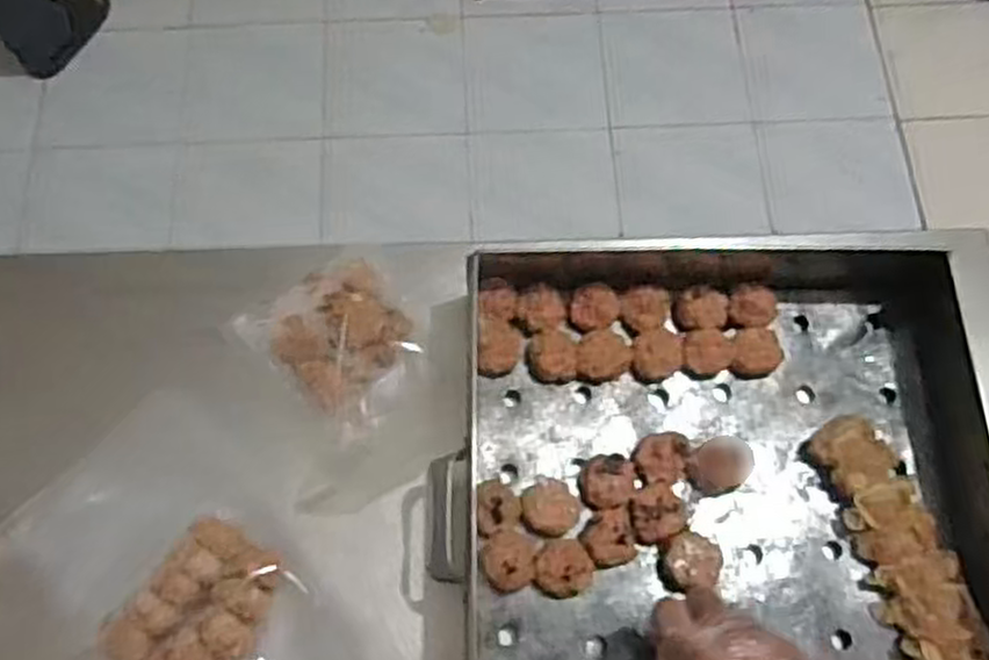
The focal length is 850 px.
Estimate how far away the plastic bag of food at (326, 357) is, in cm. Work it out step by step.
Edge pixels: (281, 293), (388, 404)
Real size ≈ 13.3 cm
Size in the image = √((388 − 281)² + (404 − 293)²) = 154 px
Depth = focal length × real size / size in the image = 850 × 13.3 / 154 = 73.4 cm
